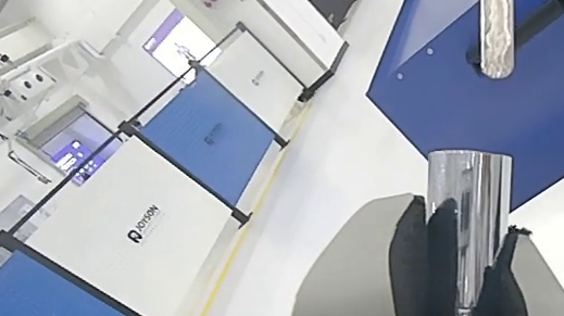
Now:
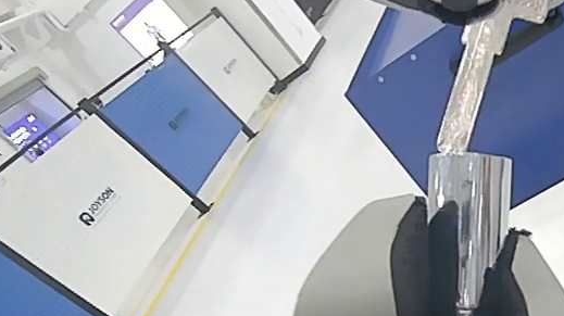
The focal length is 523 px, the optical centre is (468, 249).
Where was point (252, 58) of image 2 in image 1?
[279, 68]
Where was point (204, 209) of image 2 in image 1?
[244, 219]
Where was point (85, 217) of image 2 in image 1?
[133, 235]
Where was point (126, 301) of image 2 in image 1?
[177, 312]
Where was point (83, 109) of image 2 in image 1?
[123, 131]
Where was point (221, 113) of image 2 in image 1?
[253, 124]
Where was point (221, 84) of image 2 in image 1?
[250, 96]
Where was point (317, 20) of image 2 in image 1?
[339, 25]
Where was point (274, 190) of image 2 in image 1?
[309, 196]
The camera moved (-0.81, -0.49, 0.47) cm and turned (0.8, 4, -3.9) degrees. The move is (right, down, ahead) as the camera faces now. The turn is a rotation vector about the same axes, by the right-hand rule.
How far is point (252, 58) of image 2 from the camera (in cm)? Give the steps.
In image 1: (279, 68)
Lens distortion: small
With the camera's turn undone = (279, 68) rotated by (-0.8, -4, 3.9) degrees = (251, 57)
Disparity in x = 251 − 252 = -1 px, too small to triangulate
Depth ≈ 632.8 cm
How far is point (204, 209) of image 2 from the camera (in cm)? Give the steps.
In image 1: (244, 219)
Lens distortion: small
With the camera's turn undone = (244, 219) rotated by (-0.8, -4, 3.9) degrees = (202, 209)
Disparity in x = 202 − 204 = -2 px, too small to triangulate
Depth ≈ 433.2 cm
